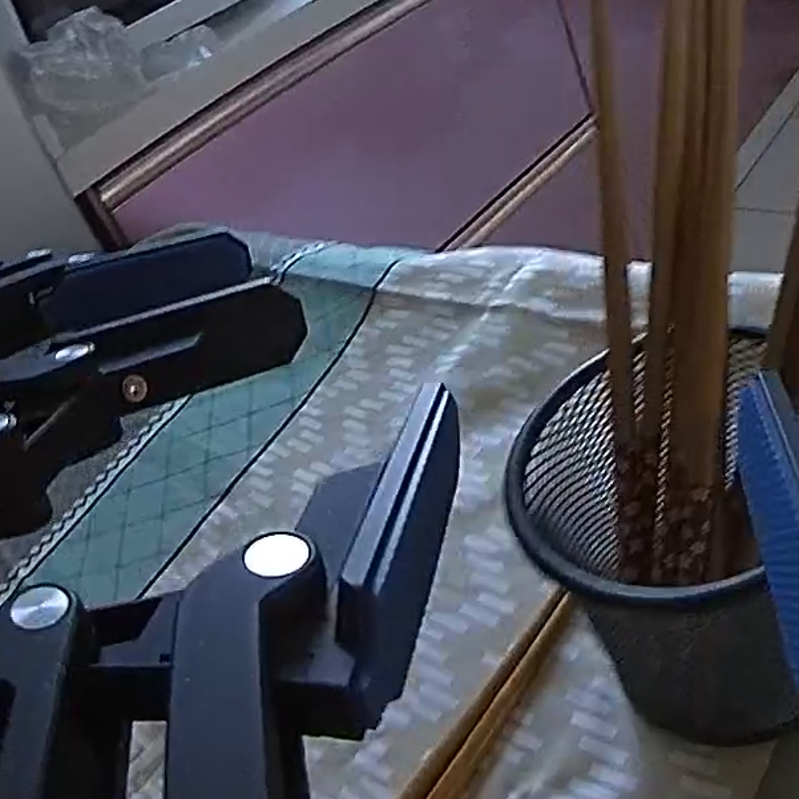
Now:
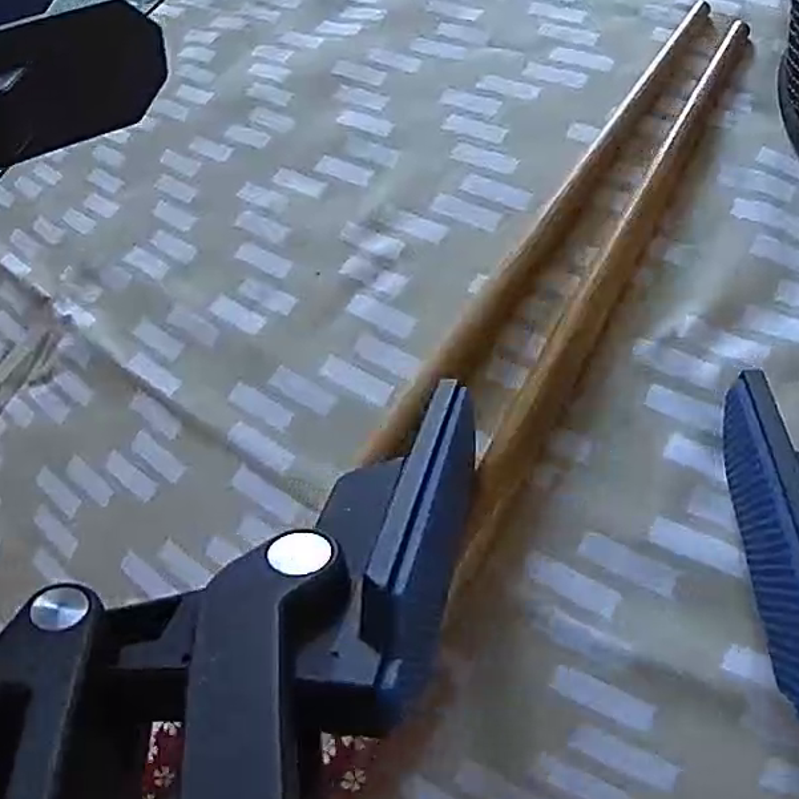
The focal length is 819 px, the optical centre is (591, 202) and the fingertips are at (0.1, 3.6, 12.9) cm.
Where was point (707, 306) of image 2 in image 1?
[549, 775]
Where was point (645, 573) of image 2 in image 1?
out of view
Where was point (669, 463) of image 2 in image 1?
out of view
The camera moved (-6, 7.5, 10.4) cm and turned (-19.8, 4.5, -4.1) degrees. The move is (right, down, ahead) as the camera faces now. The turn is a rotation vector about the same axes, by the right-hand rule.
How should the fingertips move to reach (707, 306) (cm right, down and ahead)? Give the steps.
In image 1: (549, 775)
Lens distortion: too large to triangulate
Depth ≈ 14.1 cm
Right of the camera = (x - centre x) · depth / focal length = (707 - 591) · 14.1 / 819 = 2.0 cm
Down from the camera = (y - centre y) · depth / focal length = (306 - 202) · 14.1 / 819 = 1.8 cm
From the fingertips = (right, down, depth) - fingertips = (2.0, 1.8, 14.1) - (0.1, 3.6, 12.9) = (1.9, -1.8, 1.2) cm
Between the fingers? no
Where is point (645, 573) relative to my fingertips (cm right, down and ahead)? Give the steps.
In image 1: out of view, so can't triangulate
Depth ≈ 11.4 cm
Right of the camera ≈ 0.8 cm
Down from the camera ≈ 5.6 cm
From the fingertips = (right, down, depth) - fingertips = (0.8, 5.6, 11.4) - (0.1, 3.6, 12.9) = (0.7, 2.0, -1.5) cm
Between the fingers? maybe
